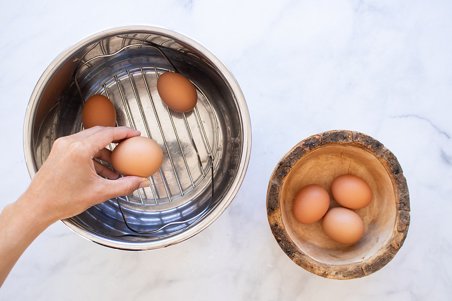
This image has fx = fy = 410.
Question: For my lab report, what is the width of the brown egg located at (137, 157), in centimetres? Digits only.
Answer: 3.9

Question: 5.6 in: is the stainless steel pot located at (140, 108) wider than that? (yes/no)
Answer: yes

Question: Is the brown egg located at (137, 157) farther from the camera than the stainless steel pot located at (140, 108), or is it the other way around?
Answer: stainless steel pot

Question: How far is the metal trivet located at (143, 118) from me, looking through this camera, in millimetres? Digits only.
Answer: 480

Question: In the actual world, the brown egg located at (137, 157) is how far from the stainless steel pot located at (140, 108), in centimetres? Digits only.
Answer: 10.1

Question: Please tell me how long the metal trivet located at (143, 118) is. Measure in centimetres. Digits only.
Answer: 23.9

